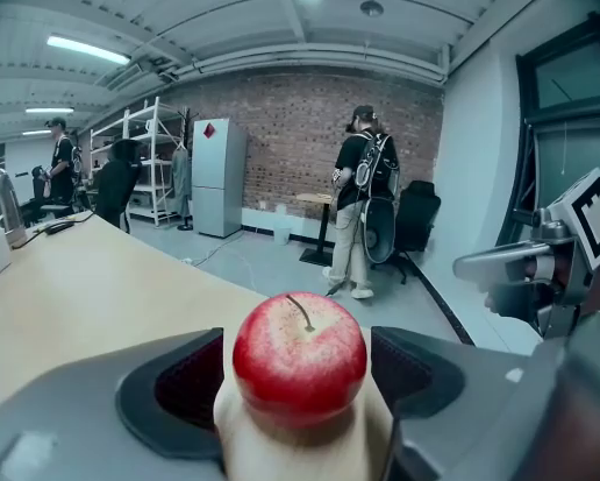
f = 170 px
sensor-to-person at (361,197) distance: 122 centimetres
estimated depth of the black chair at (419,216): 193 centimetres
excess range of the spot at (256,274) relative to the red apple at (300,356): 154 centimetres
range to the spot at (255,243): 223 centimetres
